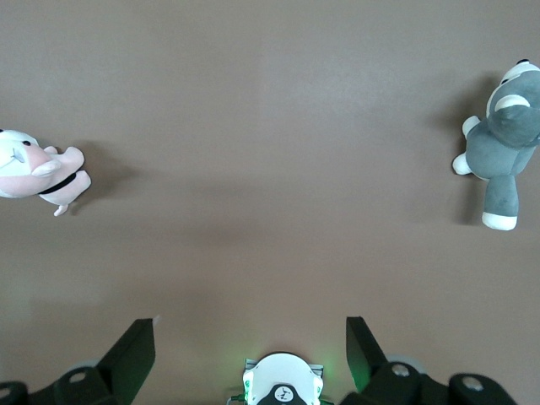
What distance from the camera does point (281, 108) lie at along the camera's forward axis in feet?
2.110

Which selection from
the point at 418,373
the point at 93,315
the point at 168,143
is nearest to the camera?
the point at 418,373

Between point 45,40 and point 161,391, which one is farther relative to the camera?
point 161,391

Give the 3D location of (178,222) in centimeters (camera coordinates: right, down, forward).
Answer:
(-20.3, 4.0, 70.8)

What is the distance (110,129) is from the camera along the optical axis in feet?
2.197

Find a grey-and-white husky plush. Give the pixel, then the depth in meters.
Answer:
(501, 143), 0.543 meters

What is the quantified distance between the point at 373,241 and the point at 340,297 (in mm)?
147

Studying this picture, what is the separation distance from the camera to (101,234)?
0.725m

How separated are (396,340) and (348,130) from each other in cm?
48.9

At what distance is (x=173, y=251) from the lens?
2.379ft

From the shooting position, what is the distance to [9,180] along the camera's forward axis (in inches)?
21.32

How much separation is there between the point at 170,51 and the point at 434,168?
22.43 inches

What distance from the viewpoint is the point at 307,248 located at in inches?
27.81

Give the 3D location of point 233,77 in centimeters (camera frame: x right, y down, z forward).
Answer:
(-7.5, -24.7, 63.4)

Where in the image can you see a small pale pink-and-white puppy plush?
(26,173)

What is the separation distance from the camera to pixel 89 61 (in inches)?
25.21

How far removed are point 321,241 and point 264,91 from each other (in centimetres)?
33.0

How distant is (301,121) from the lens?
25.46 inches

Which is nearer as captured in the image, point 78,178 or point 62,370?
point 78,178
